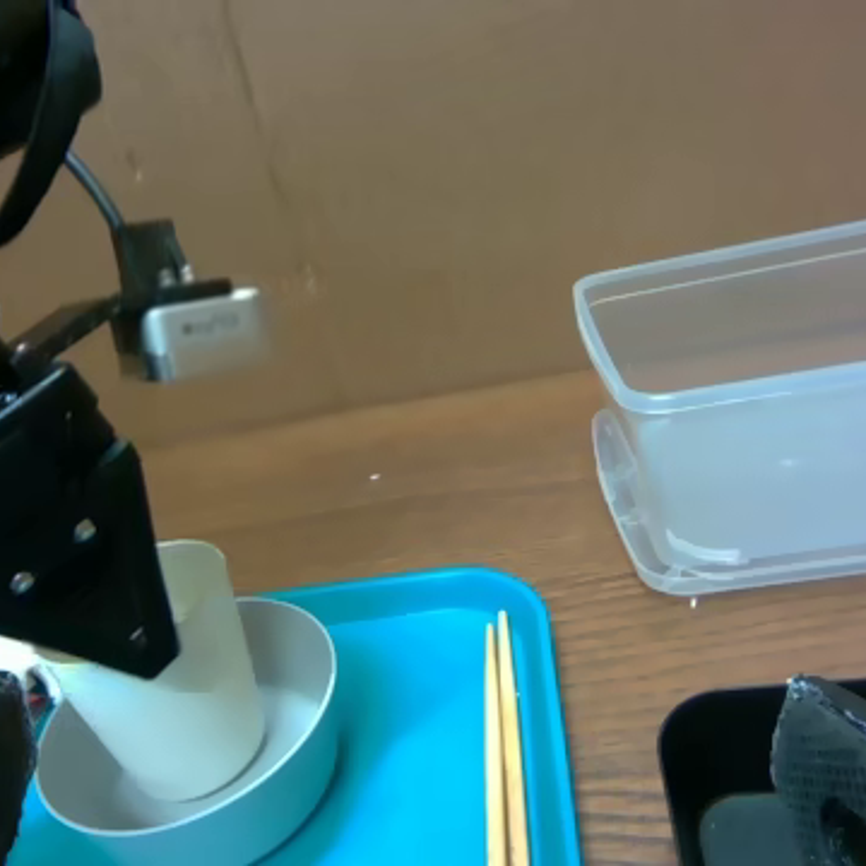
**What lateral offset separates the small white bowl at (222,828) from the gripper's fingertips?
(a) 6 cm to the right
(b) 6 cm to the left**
b

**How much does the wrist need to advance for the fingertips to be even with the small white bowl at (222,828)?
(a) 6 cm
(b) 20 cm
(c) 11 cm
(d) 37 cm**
c

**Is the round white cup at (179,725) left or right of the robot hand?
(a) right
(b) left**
b

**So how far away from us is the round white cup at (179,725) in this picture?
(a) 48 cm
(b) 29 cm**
b

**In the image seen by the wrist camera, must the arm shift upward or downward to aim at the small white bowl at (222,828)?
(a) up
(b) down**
b

